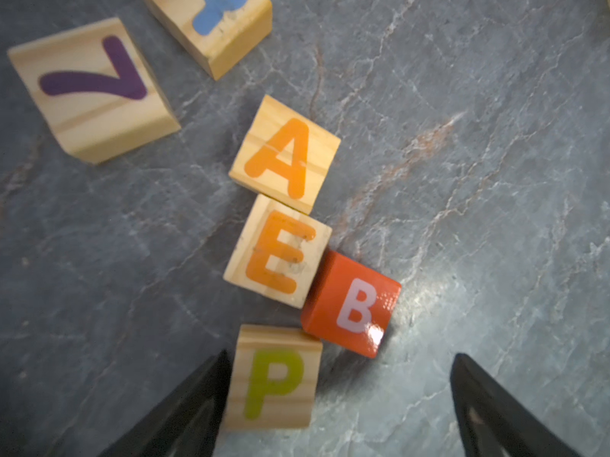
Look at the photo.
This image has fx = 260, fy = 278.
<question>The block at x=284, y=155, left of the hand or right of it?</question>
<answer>Left</answer>
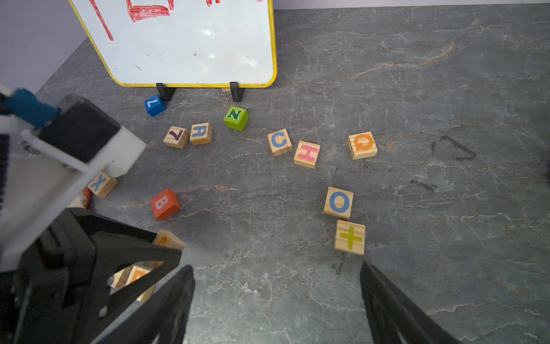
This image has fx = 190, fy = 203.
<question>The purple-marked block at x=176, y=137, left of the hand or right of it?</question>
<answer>Left</answer>
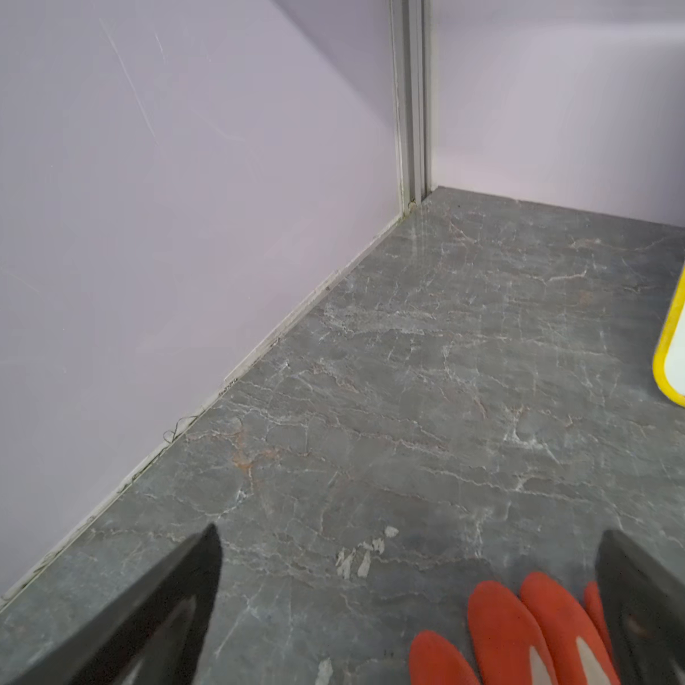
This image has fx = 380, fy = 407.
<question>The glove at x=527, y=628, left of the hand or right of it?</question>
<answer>Right</answer>
